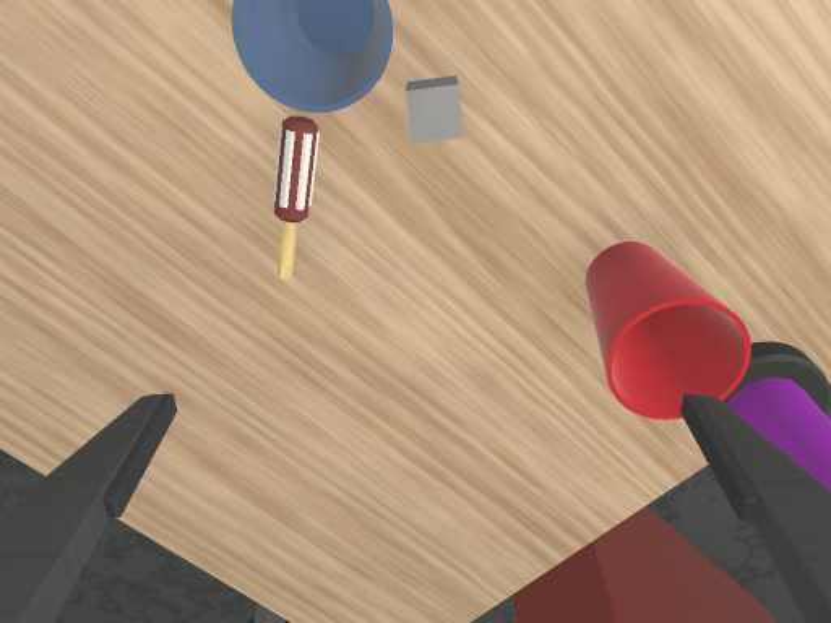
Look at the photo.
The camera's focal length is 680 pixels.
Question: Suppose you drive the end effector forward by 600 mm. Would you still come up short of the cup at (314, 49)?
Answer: nope

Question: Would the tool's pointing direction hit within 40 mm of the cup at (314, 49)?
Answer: nope

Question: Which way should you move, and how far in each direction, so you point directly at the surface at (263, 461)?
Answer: 123 mm left / 269 mm down

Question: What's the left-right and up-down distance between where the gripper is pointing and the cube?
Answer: 4 mm right / 1 mm up

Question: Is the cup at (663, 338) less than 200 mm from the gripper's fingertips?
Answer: nope

